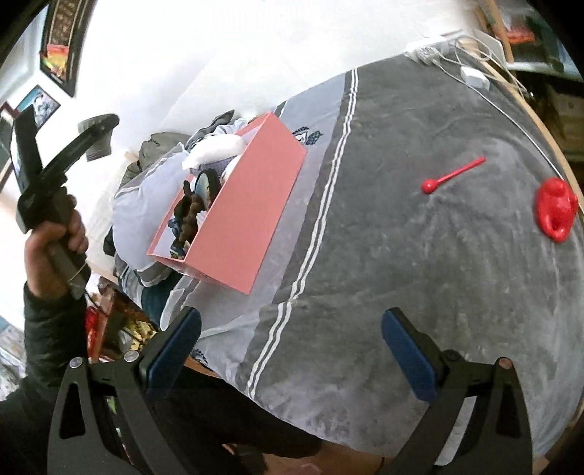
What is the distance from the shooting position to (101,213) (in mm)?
1150

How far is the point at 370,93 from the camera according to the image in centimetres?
40.3

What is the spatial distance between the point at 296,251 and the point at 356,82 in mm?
499

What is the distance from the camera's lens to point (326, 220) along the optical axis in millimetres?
299

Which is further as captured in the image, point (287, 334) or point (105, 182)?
point (105, 182)

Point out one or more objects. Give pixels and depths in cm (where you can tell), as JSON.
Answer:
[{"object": "red spoon", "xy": [429, 186], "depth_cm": 21.5}, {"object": "pink box", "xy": [252, 219], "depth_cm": 33.1}, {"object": "red knobbly toy", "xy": [555, 210]}]

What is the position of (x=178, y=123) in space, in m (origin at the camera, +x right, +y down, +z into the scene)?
(-0.606, -0.656, 0.948)

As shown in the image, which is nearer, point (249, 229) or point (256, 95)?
point (249, 229)

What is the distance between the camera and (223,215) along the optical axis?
300 mm

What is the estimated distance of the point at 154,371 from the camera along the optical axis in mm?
60

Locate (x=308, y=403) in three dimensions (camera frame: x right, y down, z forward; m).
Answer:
(0.015, 0.154, 0.186)

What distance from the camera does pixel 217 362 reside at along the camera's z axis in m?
0.289

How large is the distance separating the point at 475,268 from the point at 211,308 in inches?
14.94

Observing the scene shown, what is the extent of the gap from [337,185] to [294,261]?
0.424 feet

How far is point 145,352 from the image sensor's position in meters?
0.067

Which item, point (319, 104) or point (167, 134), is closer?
point (319, 104)

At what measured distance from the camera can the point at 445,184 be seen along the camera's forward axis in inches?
8.24

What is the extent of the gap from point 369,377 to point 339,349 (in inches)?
1.69
